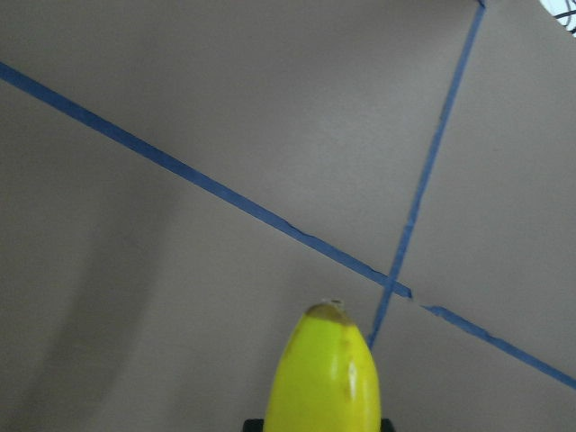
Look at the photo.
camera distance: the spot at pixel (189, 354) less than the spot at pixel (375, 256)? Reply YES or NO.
YES
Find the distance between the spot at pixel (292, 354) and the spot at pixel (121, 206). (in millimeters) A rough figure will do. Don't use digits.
one hundred eighty-nine millimetres
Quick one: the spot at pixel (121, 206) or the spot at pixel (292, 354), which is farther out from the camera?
the spot at pixel (121, 206)
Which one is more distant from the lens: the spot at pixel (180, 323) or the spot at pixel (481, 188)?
the spot at pixel (481, 188)
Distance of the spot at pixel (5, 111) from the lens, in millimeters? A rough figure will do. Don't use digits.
two hundred seventy-one millimetres
